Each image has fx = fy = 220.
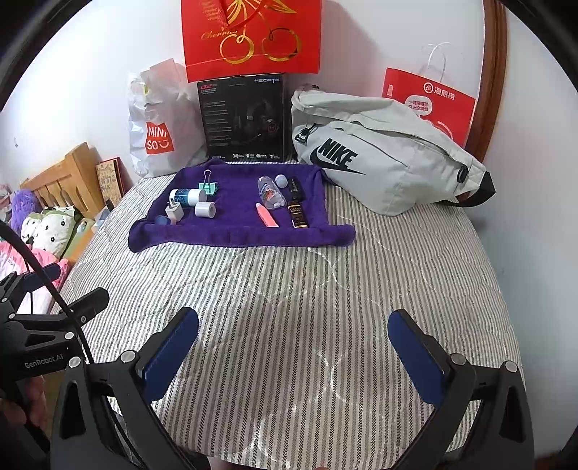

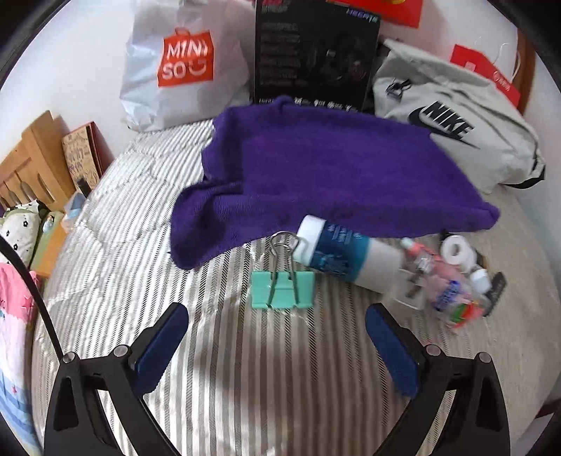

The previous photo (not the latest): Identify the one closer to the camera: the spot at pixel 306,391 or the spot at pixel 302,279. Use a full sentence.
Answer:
In the depth comparison of the spot at pixel 306,391 and the spot at pixel 302,279, the closer one is the spot at pixel 306,391.
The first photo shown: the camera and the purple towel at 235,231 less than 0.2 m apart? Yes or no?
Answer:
no
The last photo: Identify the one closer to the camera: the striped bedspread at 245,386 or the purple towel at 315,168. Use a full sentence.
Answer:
Of the striped bedspread at 245,386 and the purple towel at 315,168, the lower depth value goes to the striped bedspread.
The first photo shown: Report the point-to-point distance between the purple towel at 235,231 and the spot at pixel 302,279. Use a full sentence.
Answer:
As the crow flies, the purple towel at 235,231 to the spot at pixel 302,279 is 0.124 m.
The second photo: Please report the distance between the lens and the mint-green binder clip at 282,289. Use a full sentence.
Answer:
The estimated depth of the mint-green binder clip at 282,289 from the camera is 0.142 m.
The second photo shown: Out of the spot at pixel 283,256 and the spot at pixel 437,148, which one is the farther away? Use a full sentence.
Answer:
Of the spot at pixel 283,256 and the spot at pixel 437,148, the more distant from the viewpoint is the spot at pixel 437,148.
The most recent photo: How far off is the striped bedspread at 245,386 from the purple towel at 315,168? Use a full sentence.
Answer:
The segment joining the purple towel at 315,168 and the striped bedspread at 245,386 has a length of 0.219 m.
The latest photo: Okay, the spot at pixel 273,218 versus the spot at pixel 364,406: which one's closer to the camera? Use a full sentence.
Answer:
Of the spot at pixel 273,218 and the spot at pixel 364,406, the shallower in depth is the spot at pixel 364,406.
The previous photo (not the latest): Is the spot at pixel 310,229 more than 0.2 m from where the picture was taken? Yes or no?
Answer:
yes
